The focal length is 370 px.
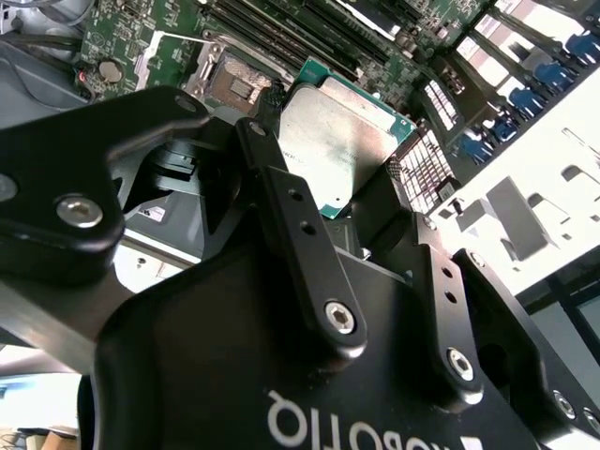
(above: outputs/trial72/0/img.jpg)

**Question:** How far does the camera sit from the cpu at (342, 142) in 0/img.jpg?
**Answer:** It's roughly 148 millimetres from the lens.

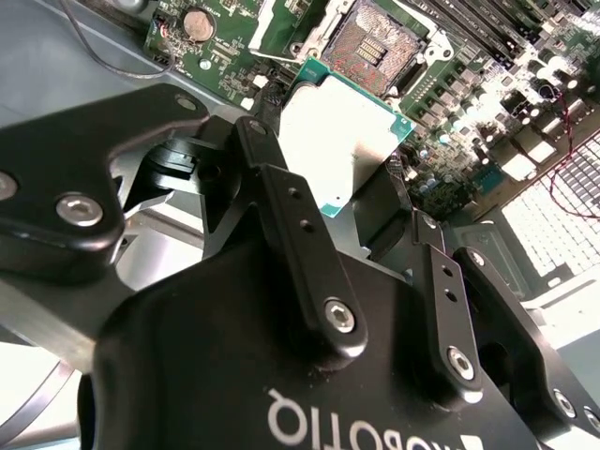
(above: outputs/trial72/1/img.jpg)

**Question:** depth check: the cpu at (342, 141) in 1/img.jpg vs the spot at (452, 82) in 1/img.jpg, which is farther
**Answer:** That would be the spot at (452, 82) in 1/img.jpg.

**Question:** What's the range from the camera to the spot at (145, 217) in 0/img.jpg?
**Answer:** It's about 317 millimetres away.

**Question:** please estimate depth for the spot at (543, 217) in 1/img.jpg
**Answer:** 277 millimetres from the camera.

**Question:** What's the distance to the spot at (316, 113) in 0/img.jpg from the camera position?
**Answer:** The depth is 142 millimetres.

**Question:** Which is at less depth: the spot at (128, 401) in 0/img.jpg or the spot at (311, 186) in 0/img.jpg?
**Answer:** The spot at (128, 401) in 0/img.jpg is closer.

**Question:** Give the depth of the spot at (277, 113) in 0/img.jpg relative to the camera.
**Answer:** Its depth is about 137 millimetres.

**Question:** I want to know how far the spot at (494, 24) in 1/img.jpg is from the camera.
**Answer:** Depth: 251 millimetres.

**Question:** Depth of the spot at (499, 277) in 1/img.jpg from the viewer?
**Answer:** The spot at (499, 277) in 1/img.jpg sits about 125 millimetres away.

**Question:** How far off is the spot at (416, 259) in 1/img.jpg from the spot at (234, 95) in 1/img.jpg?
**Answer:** That's roughly 230 millimetres.

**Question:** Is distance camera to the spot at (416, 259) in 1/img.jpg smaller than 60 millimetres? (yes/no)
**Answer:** no

